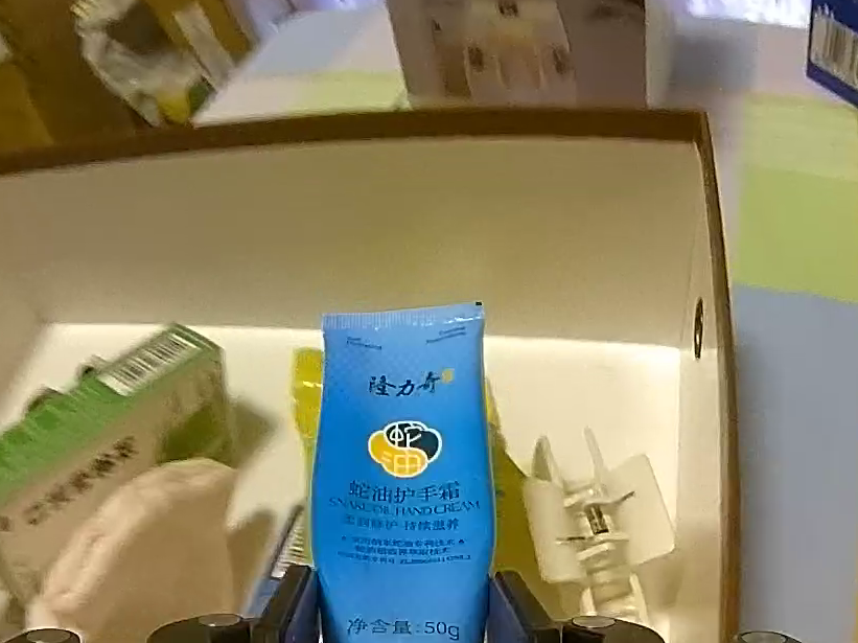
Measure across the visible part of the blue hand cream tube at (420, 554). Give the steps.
Actual size ~ 3.4 cm
Endpoints: (311, 557), (494, 552)
Size in pixels = sqrt((494 - 311)**2 + (557 - 552)**2) = 183 px
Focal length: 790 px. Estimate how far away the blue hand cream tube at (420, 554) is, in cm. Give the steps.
Depth = focal length * actual size / size in pixels = 790 * 3.4 / 183 = 14.7 cm
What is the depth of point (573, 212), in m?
0.264
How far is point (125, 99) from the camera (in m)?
0.963
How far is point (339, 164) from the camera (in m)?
0.270
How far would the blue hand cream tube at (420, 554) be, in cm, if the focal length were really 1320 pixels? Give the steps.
Depth = focal length * actual size / size in pixels = 1320 * 3.4 / 183 = 24.5 cm
